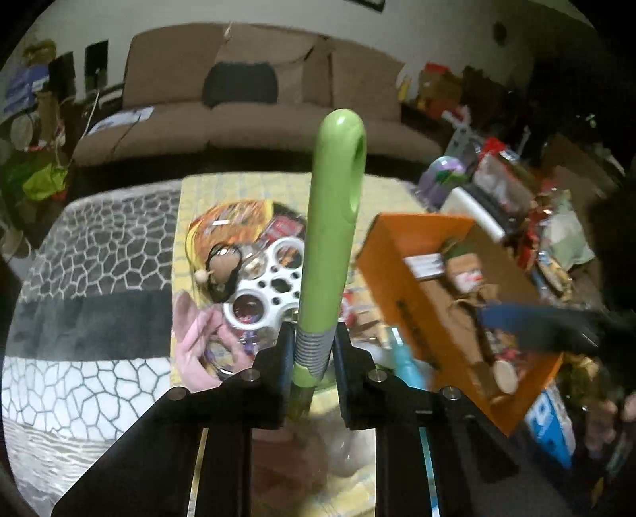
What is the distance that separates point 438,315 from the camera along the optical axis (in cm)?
20.9

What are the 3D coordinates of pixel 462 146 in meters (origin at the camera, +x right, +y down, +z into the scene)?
(1.245, -0.980, 1.584)

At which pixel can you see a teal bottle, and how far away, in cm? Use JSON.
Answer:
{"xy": [405, 366], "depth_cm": 20.1}

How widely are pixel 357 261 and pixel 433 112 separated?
1.954 metres

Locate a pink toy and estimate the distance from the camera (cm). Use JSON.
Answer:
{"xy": [198, 342], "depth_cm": 18.5}

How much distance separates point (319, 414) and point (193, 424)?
0.182 m

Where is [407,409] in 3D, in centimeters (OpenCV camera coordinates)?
(2.9, 4.5, 6.2)

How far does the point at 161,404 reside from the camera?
0.201 ft

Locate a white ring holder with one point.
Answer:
(266,294)

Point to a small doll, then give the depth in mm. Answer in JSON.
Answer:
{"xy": [222, 271], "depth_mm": 201}

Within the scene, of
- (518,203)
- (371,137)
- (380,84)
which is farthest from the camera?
(380,84)

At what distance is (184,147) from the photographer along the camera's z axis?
2.463 feet

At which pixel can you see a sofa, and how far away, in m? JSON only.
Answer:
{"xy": [254, 103], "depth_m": 0.967}

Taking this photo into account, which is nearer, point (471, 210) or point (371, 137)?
point (471, 210)

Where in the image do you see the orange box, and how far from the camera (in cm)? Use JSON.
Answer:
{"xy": [401, 278], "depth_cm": 26.4}

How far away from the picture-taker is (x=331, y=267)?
0.088m

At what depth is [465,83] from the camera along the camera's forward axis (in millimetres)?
1508

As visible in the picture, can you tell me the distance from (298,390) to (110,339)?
0.243 meters

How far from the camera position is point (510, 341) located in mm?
289

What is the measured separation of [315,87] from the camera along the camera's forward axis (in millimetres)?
1192

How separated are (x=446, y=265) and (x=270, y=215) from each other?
0.941ft

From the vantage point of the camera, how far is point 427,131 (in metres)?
1.263

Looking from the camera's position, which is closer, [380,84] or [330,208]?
[330,208]
